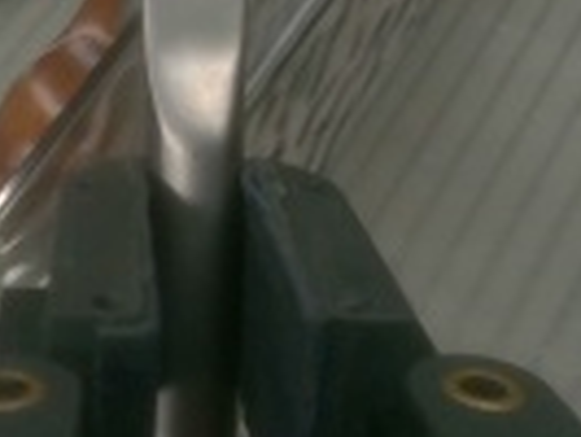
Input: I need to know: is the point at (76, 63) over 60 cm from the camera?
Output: No.
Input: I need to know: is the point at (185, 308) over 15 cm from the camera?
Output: No.
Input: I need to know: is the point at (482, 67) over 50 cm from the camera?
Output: No.
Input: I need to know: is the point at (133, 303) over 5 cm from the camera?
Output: Yes.
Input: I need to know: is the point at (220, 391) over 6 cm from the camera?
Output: Yes.
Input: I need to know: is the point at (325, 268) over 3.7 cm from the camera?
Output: Yes.
